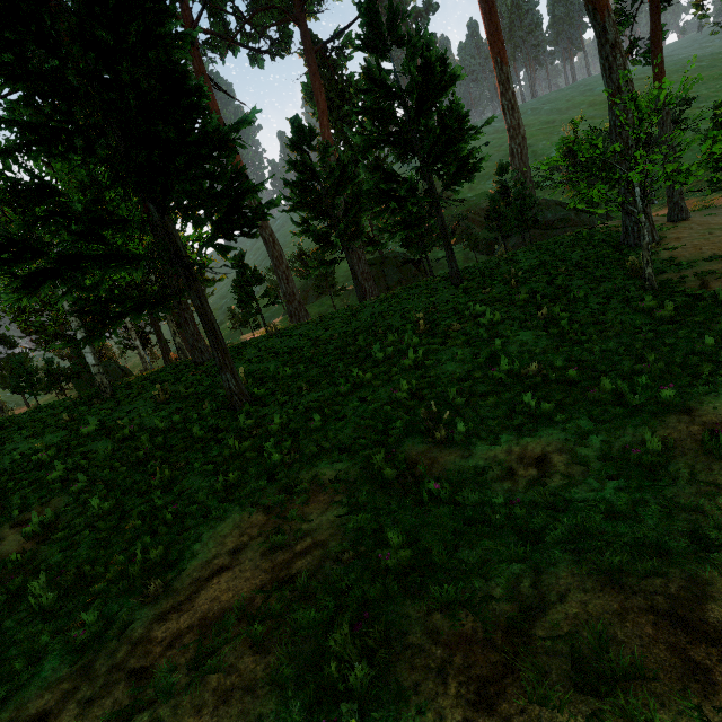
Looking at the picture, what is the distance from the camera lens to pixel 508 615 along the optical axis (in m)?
3.18

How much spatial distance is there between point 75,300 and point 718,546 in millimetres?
13077

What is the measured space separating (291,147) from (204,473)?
20786mm

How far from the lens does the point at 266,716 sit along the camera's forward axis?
297 cm

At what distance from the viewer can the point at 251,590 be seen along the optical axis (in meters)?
4.65

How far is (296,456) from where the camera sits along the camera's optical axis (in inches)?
293

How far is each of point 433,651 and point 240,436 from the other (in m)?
7.20

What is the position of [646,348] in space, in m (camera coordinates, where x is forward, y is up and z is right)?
(7.98, 0.29, 6.32)

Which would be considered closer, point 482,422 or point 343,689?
point 343,689

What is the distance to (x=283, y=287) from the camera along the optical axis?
30.8 meters

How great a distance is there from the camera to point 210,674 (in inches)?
142

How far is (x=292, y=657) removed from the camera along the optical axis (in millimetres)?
3412

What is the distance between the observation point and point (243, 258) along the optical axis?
24.8 meters

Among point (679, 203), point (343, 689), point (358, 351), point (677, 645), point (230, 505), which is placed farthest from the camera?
point (679, 203)

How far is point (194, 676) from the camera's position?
367 cm

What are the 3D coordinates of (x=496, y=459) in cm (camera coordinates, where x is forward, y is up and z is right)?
(579, -158, 218)

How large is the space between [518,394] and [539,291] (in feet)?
22.4

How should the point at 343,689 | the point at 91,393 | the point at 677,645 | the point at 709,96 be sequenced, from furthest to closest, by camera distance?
the point at 709,96
the point at 91,393
the point at 343,689
the point at 677,645

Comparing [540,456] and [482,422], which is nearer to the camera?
[540,456]

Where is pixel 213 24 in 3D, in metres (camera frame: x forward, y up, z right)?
(34.34, 32.04, -14.01)

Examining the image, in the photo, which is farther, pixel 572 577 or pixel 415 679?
pixel 572 577

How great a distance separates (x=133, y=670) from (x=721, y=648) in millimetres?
5427

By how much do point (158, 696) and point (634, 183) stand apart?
1404 cm
